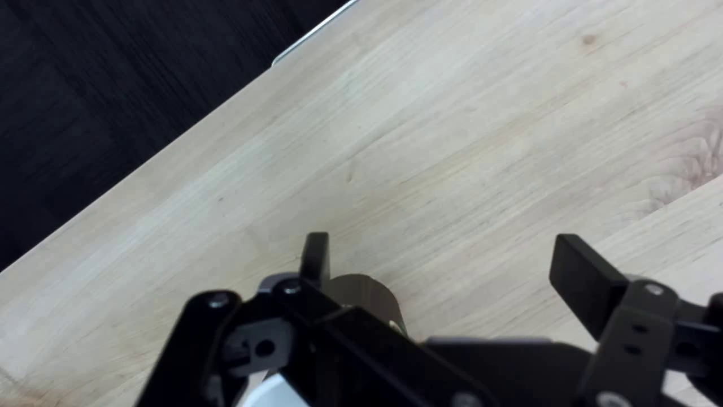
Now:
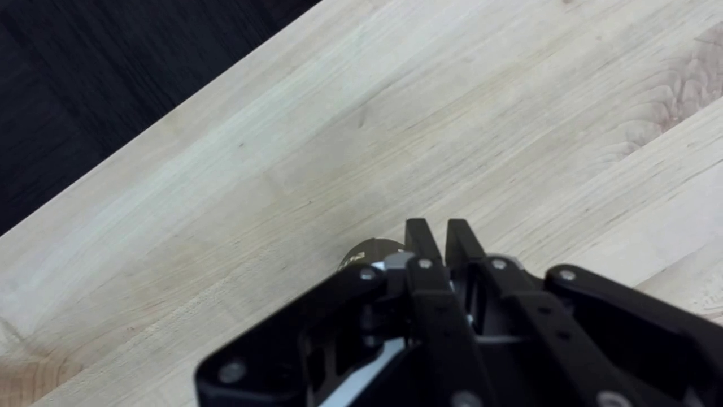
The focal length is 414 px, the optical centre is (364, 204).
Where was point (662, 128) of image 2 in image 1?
[692, 184]
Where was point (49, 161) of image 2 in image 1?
[61, 140]
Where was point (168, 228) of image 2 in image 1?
[150, 281]
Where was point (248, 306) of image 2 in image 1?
hidden
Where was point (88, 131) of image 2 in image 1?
[97, 110]
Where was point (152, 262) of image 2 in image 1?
[136, 313]
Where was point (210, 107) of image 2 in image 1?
[186, 160]
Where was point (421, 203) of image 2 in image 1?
[416, 260]
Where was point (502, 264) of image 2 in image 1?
on the gripper
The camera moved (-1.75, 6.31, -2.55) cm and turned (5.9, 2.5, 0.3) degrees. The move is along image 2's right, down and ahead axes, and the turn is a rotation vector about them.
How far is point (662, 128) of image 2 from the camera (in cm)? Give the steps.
In image 1: (692, 184)
Lens distortion: small
Corrected for the turn = (692, 184) rotated by (-5.9, -2.5, -0.3) degrees = (664, 225)
Parallax in y = 225 − 128 = 97 px
Pixels from centre = 225 − 204 = 21 px
Depth = (focal length × move down − pixels from centre × move ahead) ÷ parallax = (414 × 6.31 − 21 × (-2.55)) ÷ 97 = (2612.34 − (-53.55)) ÷ 97 = 2665.89 ÷ 97 = 27.5 cm
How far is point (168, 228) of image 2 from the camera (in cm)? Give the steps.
In image 1: (150, 281)
Lens distortion: small
Corrected for the turn = (150, 281) rotated by (-5.9, -2.5, -0.3) degrees = (121, 330)
Parallax in y = 330 − 228 = 102 px
Pixels from centre = 330 − 204 = 126 px
Depth = (focal length × move down − pixels from centre × move ahead) ÷ parallax = (414 × 6.31 − 126 × (-2.55)) ÷ 102 = (2612.34 − (-321.3)) ÷ 102 = 2933.64 ÷ 102 = 28.8 cm
